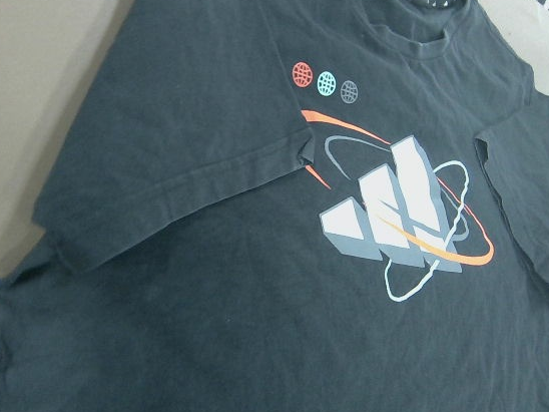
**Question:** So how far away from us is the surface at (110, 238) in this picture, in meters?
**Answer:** 0.234 m

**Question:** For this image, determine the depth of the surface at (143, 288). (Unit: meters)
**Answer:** 0.250 m

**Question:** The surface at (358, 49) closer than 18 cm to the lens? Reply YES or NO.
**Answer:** NO

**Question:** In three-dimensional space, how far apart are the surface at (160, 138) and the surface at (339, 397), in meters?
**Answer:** 0.205 m

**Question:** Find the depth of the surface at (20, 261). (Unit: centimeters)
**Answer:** 22.0 cm

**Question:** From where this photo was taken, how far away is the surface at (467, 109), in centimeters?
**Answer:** 47.2 cm

